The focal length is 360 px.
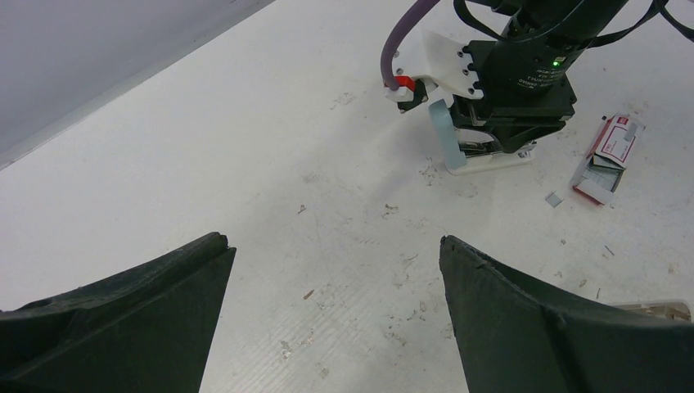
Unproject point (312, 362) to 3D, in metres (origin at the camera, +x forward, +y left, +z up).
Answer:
(0.327, 0.030, -0.149)

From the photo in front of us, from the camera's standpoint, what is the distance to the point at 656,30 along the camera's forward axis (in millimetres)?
508

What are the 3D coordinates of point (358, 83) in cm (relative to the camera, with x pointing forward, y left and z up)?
(46.4, -1.8, 15.3)

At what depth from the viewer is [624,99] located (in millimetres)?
457

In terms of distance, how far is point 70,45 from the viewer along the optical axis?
0.42 m

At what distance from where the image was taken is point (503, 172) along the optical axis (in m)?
0.41

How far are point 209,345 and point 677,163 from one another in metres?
0.54

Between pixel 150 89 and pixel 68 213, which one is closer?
pixel 68 213

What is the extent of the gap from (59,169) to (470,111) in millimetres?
456

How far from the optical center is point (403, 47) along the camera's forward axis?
286 mm

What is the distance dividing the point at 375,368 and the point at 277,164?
0.24 meters

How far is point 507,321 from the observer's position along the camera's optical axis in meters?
0.09

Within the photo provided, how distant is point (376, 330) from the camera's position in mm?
339

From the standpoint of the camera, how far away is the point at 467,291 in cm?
11.4

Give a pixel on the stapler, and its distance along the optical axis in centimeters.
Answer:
(458,147), 36.7 centimeters

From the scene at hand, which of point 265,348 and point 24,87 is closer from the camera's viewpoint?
point 265,348

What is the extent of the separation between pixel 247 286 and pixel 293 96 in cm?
24.4

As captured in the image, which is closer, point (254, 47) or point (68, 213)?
point (68, 213)
